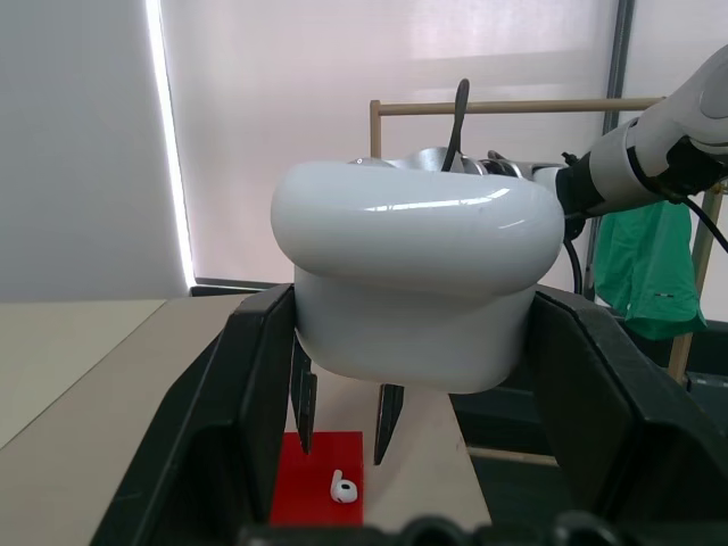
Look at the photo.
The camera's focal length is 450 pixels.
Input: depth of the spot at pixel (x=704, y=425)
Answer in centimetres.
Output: Close to 6.0 centimetres.
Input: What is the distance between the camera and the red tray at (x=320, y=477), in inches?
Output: Roughly 12.7 inches.
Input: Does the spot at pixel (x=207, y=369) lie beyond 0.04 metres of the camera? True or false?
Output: true
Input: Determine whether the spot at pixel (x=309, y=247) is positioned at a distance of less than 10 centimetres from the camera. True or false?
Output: true
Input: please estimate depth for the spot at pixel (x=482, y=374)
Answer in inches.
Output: I'd say 3.6 inches.
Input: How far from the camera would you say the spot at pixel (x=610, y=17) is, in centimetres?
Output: Depth: 91.3 centimetres.
